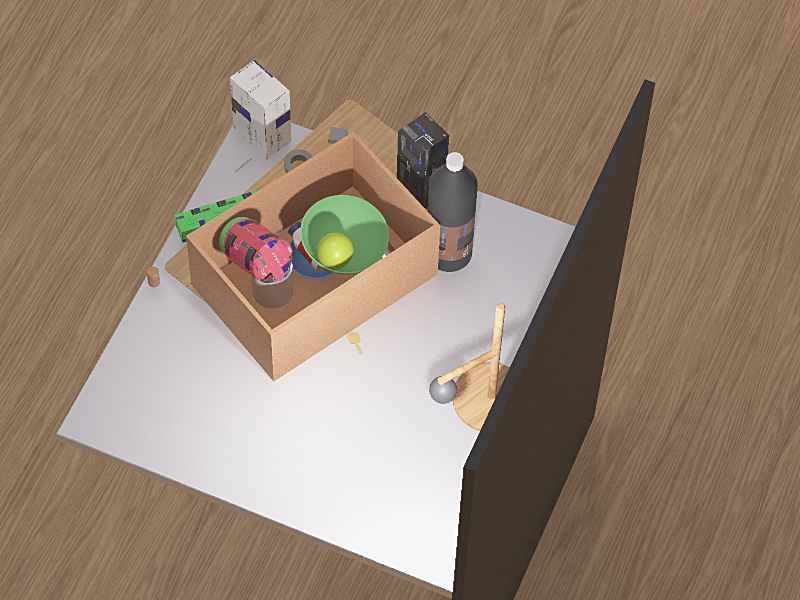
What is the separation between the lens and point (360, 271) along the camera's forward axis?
4381 mm

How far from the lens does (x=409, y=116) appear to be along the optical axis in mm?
5570

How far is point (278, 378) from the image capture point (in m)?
4.391

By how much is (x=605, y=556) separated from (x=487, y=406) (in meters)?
0.781

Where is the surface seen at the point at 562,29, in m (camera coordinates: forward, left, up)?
(5.707, -0.385, 0.641)

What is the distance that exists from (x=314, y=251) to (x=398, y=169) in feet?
0.808

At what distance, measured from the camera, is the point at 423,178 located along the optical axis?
4.482 metres

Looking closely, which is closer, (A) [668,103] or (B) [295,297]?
(B) [295,297]

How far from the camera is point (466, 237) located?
4.433 m

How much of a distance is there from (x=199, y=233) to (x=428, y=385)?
500mm

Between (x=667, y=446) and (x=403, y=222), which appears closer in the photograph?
(x=403, y=222)

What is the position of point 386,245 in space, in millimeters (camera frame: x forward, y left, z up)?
(4412, 25, 100)

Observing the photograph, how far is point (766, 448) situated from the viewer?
5142 mm

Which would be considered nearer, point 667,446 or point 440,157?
point 440,157

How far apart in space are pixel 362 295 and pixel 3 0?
5.775 ft

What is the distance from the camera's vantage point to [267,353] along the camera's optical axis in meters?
4.322

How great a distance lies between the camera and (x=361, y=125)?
468.3cm
